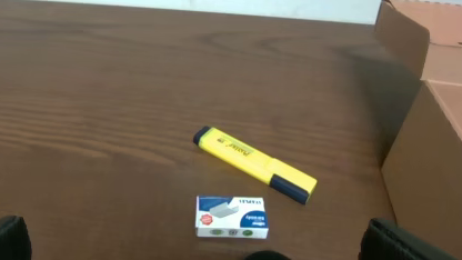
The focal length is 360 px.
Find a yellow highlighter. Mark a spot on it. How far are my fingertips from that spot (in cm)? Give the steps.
Where the fingertips would meet: pixel (189, 237), depth ≈ 9.5 cm
Yellow highlighter: pixel (268, 169), depth ≈ 30.9 cm
Ahead = object depth − fingertip depth = 30.9 − 9.5 = 21.4 cm
Right of the fingertips ≈ 6.5 cm
Down from the fingertips ≈ 1.8 cm
Total distance = √(ahead² + right² + down²) = √(21.4² + 6.5² + 1.8²) = 22.4 cm
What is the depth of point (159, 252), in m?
0.26
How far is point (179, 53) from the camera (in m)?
0.49
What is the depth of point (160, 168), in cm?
32.6
